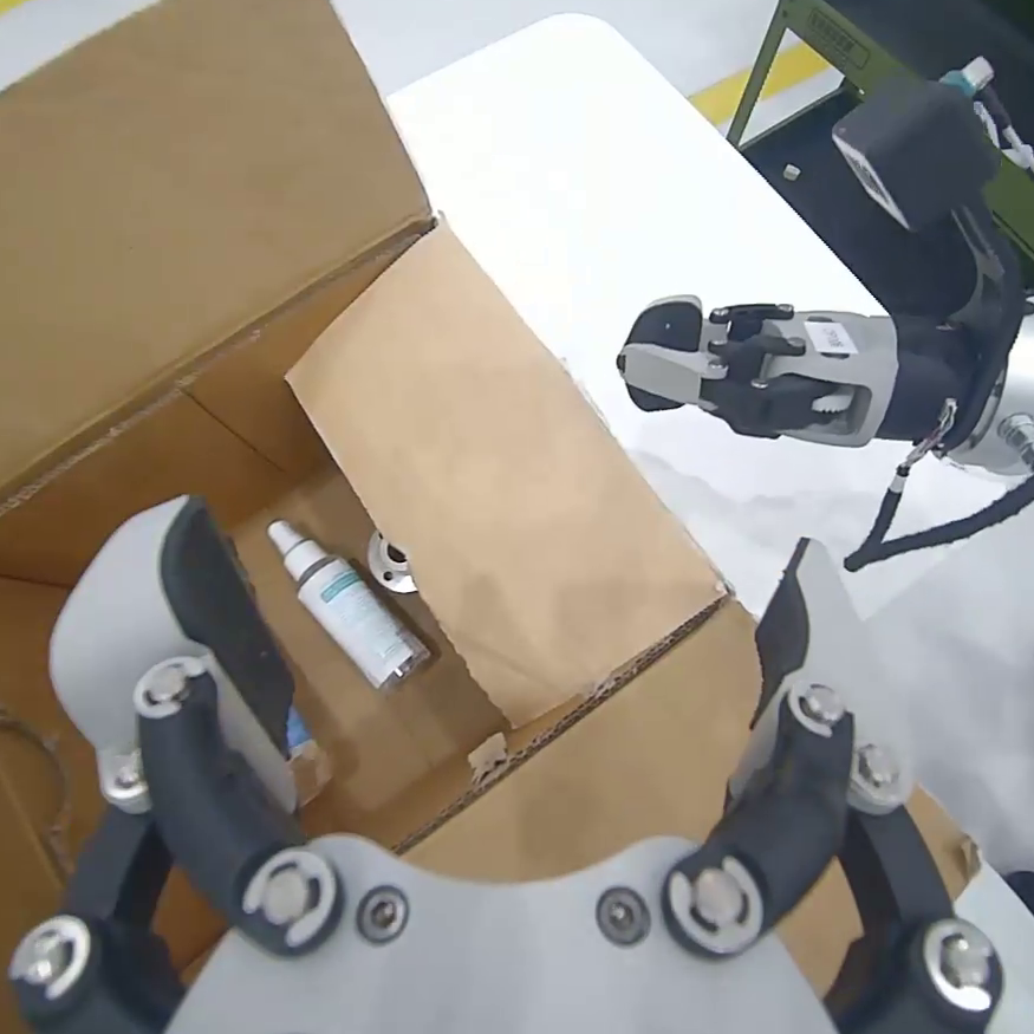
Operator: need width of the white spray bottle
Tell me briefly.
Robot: Probably around 1.6 in.
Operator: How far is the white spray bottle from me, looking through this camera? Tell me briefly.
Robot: Close to 14.1 in.
